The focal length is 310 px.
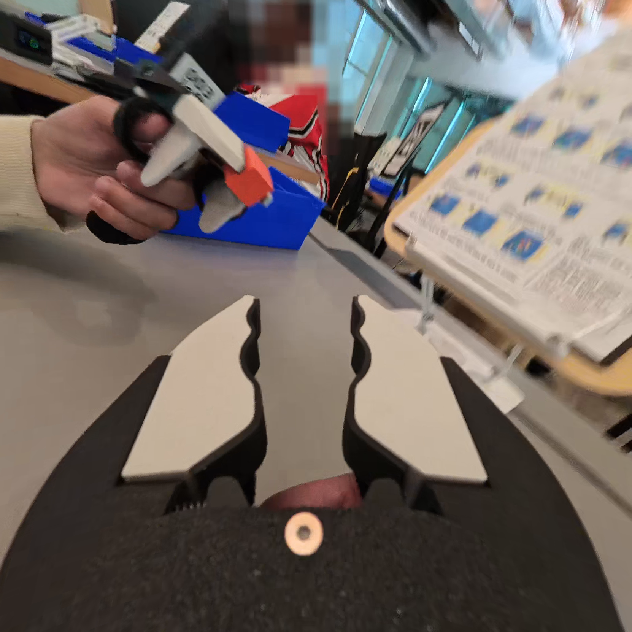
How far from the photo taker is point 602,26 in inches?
142.52

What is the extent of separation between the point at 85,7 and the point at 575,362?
1526 millimetres

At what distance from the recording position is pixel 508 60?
456.5 cm

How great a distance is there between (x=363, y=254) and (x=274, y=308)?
1.545ft

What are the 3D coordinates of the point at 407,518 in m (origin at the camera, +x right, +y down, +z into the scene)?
(0.015, 0.034, 0.051)

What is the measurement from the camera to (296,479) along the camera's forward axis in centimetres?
21.6

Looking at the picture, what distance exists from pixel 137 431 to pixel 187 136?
178 millimetres

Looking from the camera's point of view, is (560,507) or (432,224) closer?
(560,507)

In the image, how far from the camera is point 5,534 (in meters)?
0.133

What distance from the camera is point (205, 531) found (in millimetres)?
48

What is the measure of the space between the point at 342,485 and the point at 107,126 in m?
0.273

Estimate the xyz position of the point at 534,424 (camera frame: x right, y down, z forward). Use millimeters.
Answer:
(302, 152, 433)

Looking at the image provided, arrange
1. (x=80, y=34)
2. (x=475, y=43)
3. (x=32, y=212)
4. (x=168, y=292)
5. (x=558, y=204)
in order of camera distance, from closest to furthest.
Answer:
(x=32, y=212)
(x=168, y=292)
(x=558, y=204)
(x=80, y=34)
(x=475, y=43)

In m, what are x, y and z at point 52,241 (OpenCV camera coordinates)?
(-0.280, -0.079, 0.317)

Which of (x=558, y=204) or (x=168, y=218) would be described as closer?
(x=168, y=218)

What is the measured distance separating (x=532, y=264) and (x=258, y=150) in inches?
29.58

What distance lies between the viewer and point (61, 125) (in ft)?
0.717

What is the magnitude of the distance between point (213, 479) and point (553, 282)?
1.273 ft

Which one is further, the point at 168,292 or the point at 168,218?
the point at 168,292

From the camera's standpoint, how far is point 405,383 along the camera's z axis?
0.273 ft

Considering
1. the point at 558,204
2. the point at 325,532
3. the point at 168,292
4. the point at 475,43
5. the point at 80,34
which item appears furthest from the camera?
the point at 475,43

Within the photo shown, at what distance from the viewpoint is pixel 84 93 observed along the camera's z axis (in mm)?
550

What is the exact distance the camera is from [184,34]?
243 millimetres
